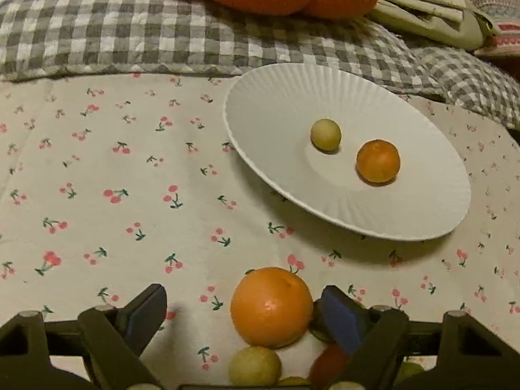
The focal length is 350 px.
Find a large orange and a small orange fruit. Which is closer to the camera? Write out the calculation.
Large orange: pixel (271, 307), depth ≈ 15.8 cm
Small orange fruit: pixel (377, 160), depth ≈ 25.6 cm
Compare the depths: 15.8 < 25.6
Closer to the camera: large orange
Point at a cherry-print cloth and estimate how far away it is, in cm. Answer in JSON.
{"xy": [57, 198], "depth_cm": 21.2}
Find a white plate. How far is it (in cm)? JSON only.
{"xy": [271, 107], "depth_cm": 28.0}
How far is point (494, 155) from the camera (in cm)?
36.0
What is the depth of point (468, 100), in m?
0.407
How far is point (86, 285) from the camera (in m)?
0.179
